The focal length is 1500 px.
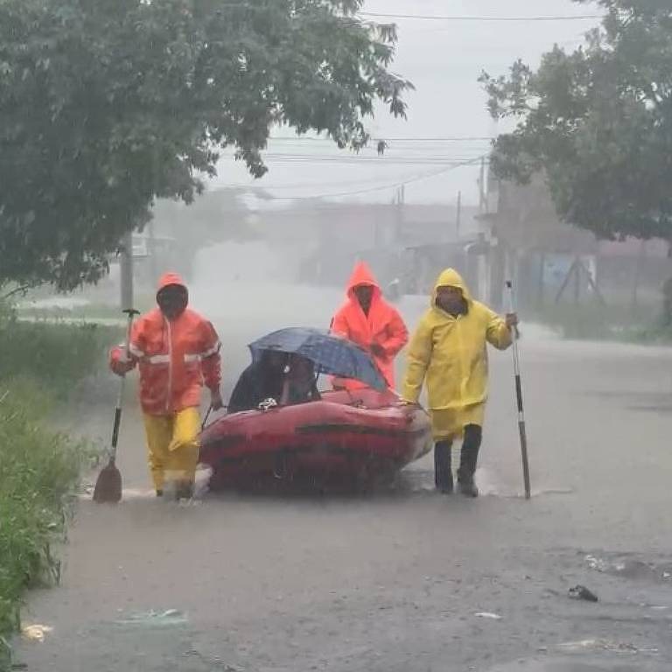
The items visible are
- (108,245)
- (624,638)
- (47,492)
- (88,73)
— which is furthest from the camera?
(108,245)

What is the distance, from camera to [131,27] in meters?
16.1

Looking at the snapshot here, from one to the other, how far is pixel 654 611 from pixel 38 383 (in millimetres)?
11287

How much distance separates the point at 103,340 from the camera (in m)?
25.8

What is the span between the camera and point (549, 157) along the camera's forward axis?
105 feet

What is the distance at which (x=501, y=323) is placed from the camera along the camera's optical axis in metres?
10.8

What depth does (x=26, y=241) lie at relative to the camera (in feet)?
58.6

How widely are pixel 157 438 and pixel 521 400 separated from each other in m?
2.76

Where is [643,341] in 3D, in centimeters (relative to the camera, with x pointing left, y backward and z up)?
(-707, -3459, -13)

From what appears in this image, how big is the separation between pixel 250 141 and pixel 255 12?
6.64ft

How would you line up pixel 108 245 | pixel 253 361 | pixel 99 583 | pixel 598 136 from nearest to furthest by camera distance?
pixel 99 583
pixel 253 361
pixel 108 245
pixel 598 136

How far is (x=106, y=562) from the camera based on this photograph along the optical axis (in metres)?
8.60

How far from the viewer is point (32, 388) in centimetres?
1553

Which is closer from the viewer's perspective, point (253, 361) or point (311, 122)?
point (253, 361)

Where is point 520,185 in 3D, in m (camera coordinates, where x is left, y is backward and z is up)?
(-4.16, -34.00, 3.41)

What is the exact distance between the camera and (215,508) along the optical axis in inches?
409

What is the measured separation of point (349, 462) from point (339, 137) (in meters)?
7.23

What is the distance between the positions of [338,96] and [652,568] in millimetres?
9188

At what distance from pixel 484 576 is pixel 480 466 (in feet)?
16.1

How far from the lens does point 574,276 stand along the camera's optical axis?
160 ft

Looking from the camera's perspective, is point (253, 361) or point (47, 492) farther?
point (253, 361)

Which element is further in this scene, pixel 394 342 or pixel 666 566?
pixel 394 342

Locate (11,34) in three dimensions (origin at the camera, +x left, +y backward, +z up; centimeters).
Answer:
(347, -1609, 322)
